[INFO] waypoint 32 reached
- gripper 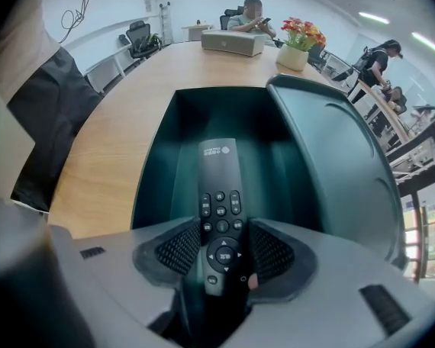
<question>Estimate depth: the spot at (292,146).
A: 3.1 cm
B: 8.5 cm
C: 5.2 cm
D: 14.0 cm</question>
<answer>B</answer>
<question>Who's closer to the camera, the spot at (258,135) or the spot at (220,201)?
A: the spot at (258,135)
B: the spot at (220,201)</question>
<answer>B</answer>
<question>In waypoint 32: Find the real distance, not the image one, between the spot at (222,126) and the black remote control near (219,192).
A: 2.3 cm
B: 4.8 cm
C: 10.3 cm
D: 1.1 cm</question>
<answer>C</answer>
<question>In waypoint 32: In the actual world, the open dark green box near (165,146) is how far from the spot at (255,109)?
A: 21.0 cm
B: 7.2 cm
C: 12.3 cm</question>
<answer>C</answer>
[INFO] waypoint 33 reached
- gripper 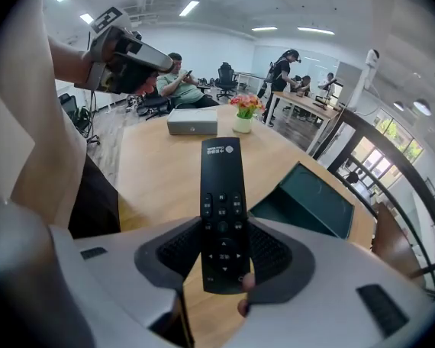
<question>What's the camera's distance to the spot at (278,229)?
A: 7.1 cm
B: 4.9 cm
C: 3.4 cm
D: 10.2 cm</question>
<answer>A</answer>
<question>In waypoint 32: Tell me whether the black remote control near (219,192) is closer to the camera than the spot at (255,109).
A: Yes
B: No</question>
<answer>A</answer>
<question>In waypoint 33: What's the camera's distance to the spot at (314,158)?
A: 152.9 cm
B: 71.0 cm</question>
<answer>B</answer>
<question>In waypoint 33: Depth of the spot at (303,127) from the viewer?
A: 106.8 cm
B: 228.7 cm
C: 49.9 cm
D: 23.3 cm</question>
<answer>B</answer>
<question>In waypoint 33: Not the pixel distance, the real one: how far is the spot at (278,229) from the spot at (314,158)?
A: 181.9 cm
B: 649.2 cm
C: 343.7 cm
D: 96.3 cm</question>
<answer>D</answer>
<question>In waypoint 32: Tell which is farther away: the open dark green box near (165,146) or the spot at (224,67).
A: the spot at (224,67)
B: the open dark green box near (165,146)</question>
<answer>A</answer>
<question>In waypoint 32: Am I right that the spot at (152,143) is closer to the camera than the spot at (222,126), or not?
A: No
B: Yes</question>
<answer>B</answer>
